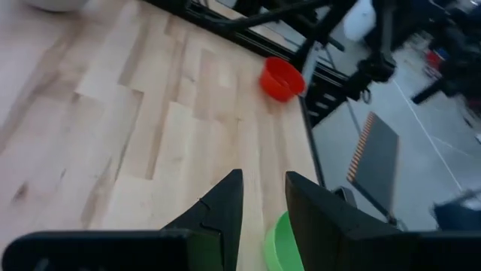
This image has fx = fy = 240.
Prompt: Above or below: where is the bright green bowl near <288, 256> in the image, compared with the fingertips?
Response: Below.

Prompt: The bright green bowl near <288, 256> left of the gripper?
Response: No.

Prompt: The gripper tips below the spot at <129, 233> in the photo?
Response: No.

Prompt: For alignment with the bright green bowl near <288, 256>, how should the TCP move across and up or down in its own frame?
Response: Right 5.8 cm / down 23.7 cm.

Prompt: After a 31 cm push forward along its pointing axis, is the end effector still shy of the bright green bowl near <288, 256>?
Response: No.

